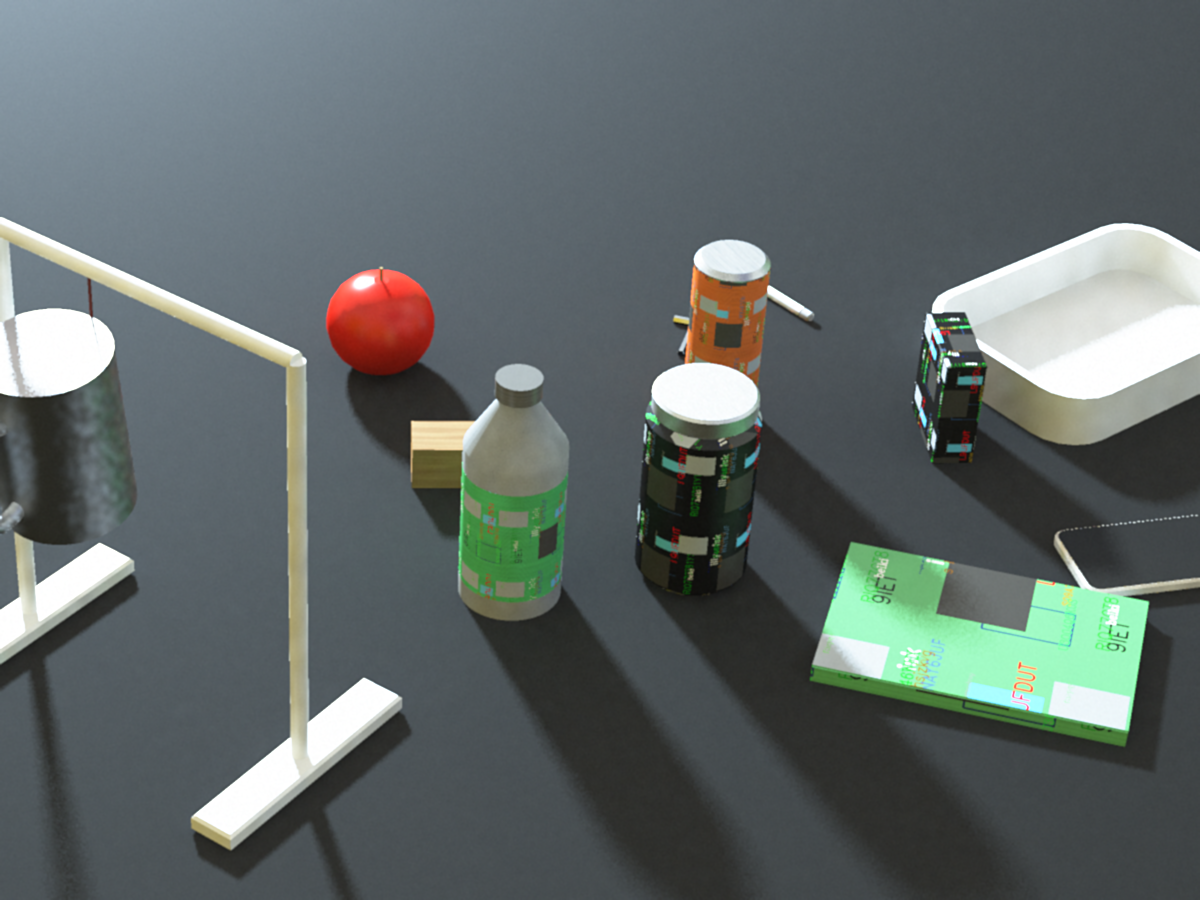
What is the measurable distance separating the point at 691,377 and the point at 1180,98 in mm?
853

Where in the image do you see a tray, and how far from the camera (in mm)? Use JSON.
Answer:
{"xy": [1088, 332], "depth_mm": 2079}

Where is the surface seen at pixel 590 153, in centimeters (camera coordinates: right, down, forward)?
(-0.8, -24.8, 227.2)

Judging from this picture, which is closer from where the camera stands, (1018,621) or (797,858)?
(797,858)

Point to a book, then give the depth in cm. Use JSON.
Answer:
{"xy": [983, 643], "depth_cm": 174.6}

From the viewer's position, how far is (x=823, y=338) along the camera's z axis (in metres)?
2.057

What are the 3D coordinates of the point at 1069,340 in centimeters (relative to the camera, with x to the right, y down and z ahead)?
(35.7, -8.3, 206.8)

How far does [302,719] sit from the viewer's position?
5.254 feet

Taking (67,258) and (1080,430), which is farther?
(1080,430)

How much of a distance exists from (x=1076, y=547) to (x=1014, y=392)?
16.6cm

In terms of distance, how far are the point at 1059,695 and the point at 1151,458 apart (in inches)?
11.95

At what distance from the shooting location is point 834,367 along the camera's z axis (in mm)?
2025

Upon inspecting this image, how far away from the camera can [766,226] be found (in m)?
2.190

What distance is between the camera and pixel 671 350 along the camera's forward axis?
2031 mm

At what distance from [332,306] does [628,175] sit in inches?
14.99

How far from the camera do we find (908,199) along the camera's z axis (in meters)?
2.239

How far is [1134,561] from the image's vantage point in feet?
6.017

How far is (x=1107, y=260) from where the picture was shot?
215.0 centimetres
